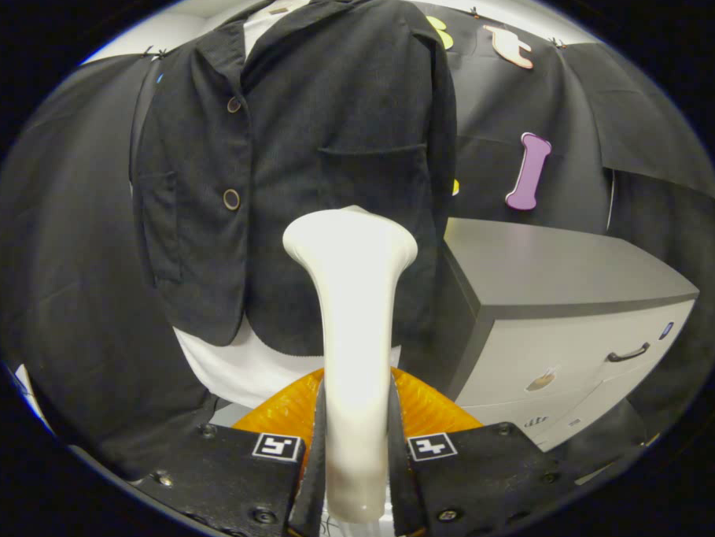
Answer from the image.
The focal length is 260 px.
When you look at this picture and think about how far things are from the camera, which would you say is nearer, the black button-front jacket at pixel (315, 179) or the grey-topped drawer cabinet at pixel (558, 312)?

the grey-topped drawer cabinet

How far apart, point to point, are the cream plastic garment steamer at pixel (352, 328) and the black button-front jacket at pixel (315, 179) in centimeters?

about 17.4cm

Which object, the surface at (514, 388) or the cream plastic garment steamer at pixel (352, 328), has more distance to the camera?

the surface at (514, 388)

